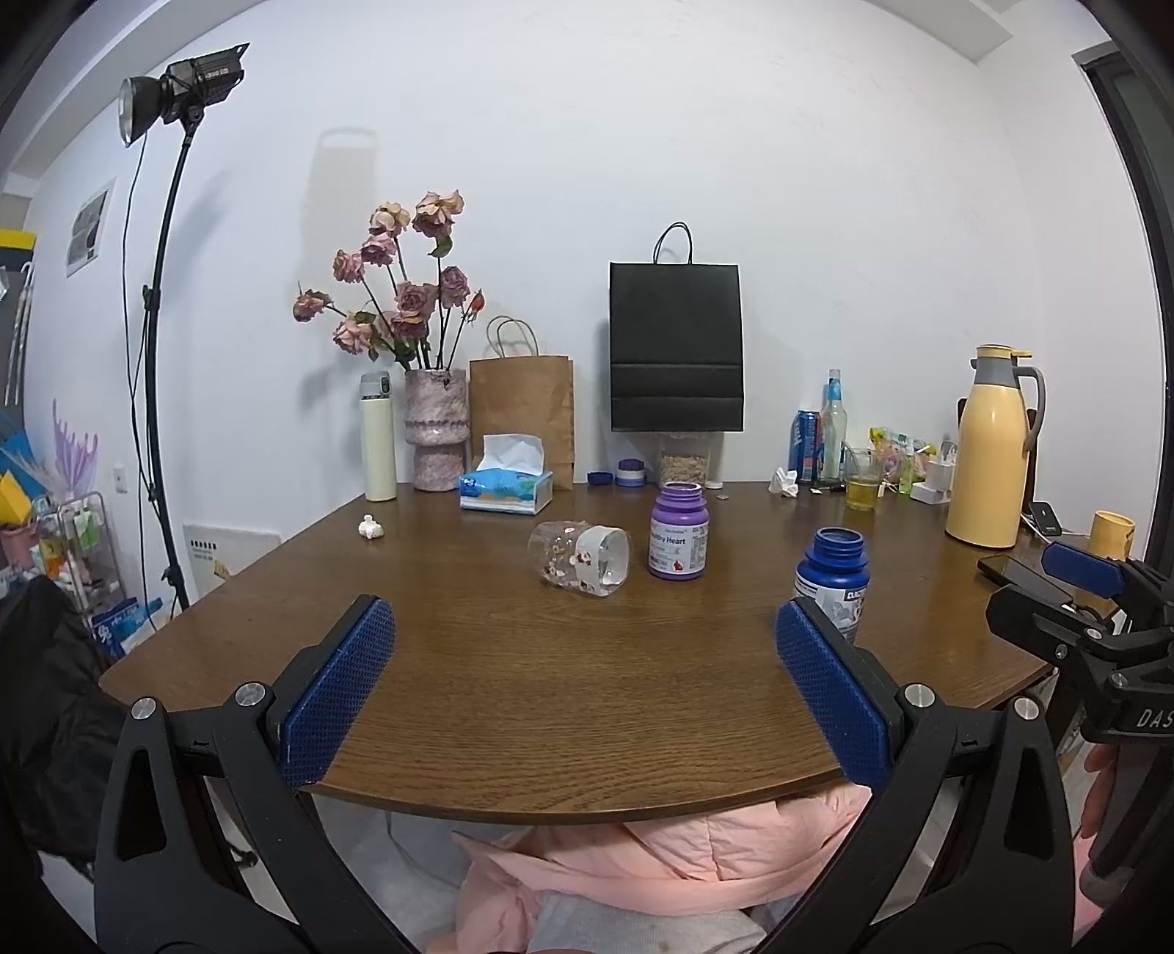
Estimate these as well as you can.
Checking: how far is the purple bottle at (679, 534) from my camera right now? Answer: 0.46 meters, roughly.
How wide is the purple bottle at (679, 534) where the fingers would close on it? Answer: It's about 0.06 meters across.
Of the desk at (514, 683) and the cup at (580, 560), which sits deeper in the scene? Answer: My answer is the cup.
